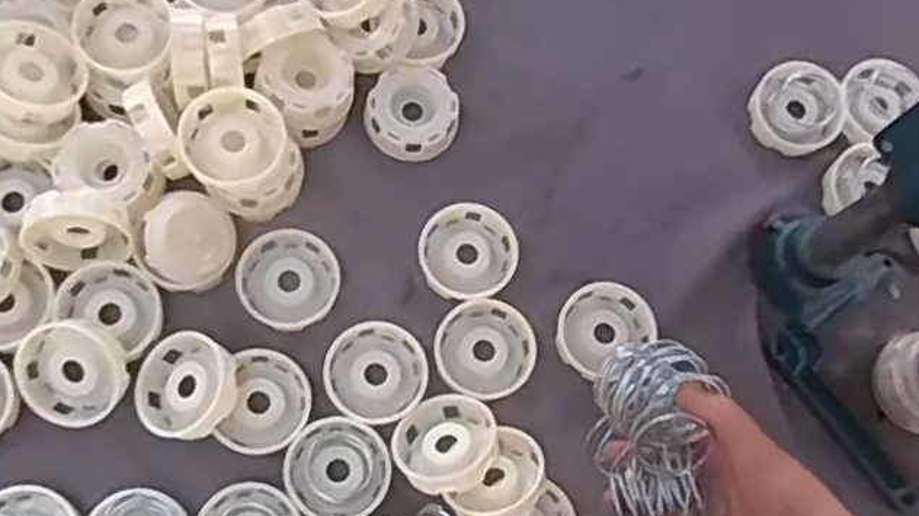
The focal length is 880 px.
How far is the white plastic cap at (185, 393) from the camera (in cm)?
56.4
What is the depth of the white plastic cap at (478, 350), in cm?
59.6
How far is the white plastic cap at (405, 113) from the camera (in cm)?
62.1
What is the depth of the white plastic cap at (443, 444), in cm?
56.7
